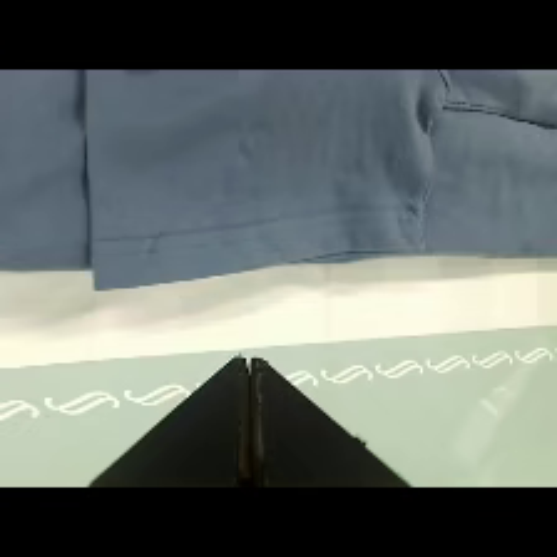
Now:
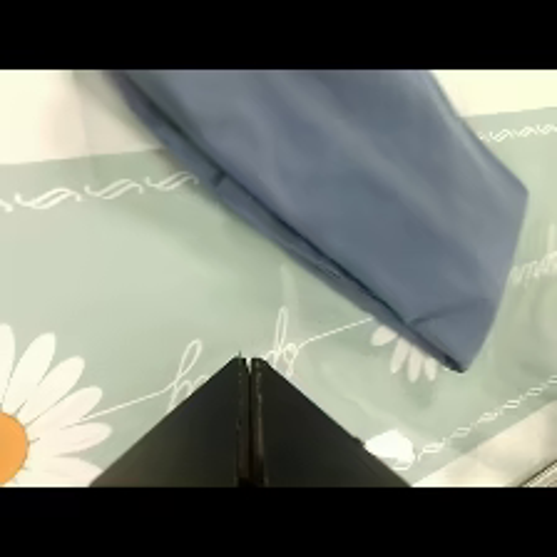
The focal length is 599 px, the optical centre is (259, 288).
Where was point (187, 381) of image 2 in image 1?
out of view
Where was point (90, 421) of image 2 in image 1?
out of view
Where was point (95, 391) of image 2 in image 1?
out of view
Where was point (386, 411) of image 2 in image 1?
out of view
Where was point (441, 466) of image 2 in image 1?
out of view
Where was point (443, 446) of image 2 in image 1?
out of view
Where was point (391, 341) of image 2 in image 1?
out of view
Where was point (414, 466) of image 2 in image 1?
out of view
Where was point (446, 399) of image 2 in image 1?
out of view
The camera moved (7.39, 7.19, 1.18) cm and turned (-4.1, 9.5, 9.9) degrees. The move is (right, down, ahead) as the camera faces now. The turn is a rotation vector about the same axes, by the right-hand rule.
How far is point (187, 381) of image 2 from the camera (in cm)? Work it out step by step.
Match in image 1: out of view, so can't triangulate
Depth ~ 33.5 cm
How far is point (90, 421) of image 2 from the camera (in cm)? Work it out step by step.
Match in image 1: out of view, so can't triangulate
Depth ~ 30.5 cm
